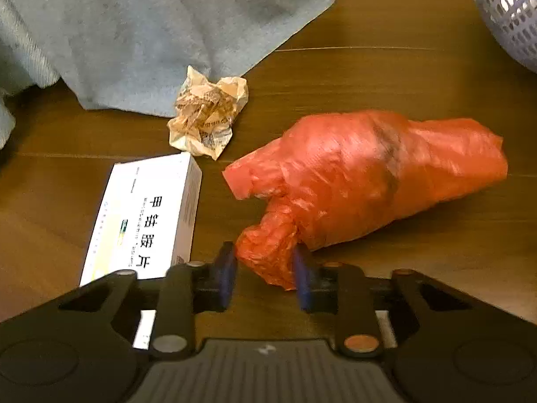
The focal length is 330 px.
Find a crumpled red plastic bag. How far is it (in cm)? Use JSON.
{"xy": [363, 177], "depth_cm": 14.3}
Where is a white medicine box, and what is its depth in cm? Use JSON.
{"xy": [143, 216], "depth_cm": 20.4}
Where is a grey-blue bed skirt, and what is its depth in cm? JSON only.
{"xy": [121, 1], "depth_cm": 24.2}
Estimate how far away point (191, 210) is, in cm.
21.8
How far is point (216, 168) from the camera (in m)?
0.246
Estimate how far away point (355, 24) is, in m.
0.321
